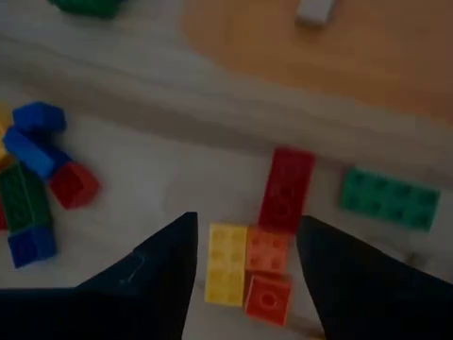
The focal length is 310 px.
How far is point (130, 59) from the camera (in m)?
0.30
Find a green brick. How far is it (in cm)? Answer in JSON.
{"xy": [381, 197], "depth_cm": 22.5}
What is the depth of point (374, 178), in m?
0.23
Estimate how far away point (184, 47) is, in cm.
29.0
